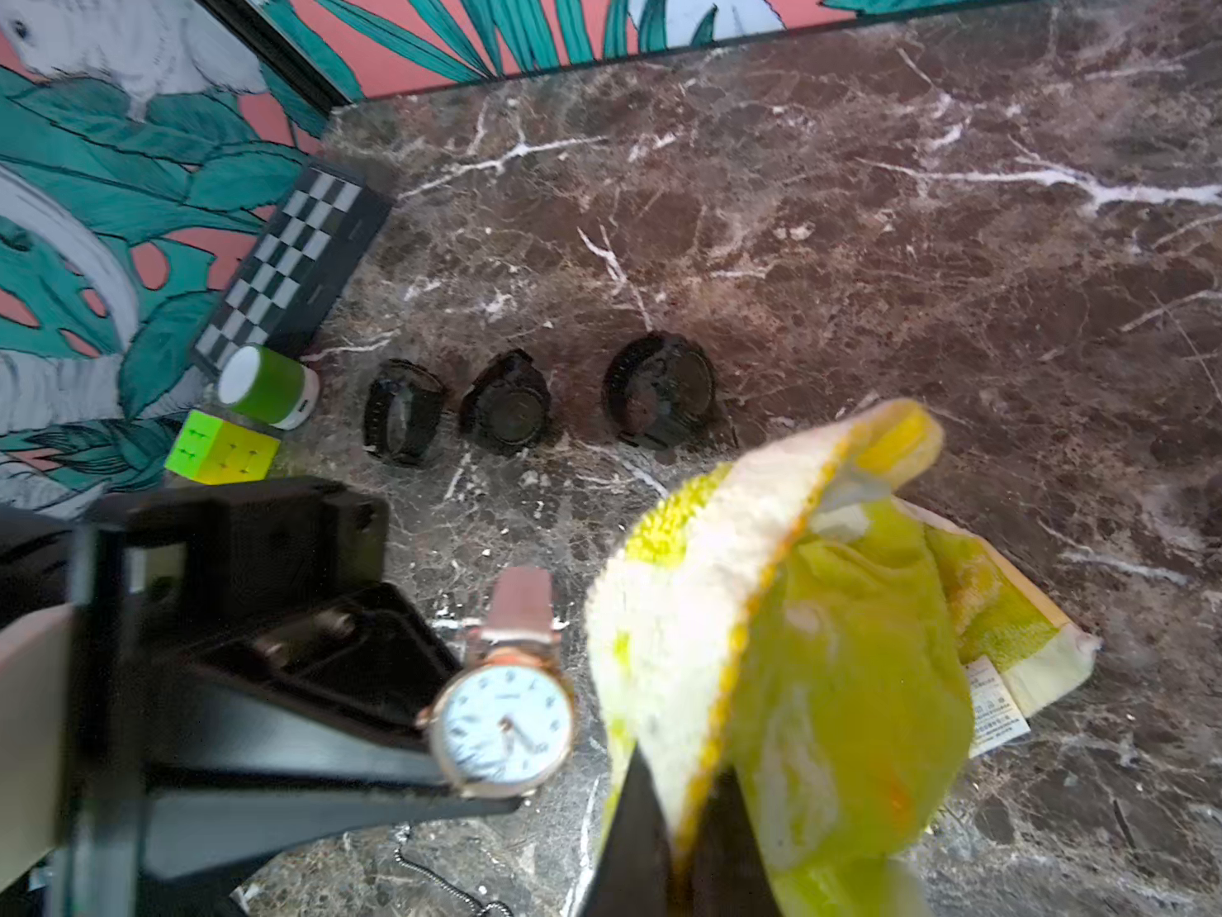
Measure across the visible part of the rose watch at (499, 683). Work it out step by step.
True span ≈ 2.6 cm
Edge pixels: (437, 695), (561, 673)
Span in the image = √((561 − 437)² + (695 − 673)²) = 126 px
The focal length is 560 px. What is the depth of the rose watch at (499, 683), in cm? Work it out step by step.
Depth = focal length × true span ÷ span in the image = 560 × 2.6 ÷ 126 = 11.6 cm
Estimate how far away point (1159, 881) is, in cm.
22.7
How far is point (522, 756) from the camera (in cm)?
12.0
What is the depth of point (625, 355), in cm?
38.4
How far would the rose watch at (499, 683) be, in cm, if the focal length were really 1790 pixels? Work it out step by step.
Depth = focal length × true span ÷ span in the image = 1790 × 2.6 ÷ 126 = 36.9 cm
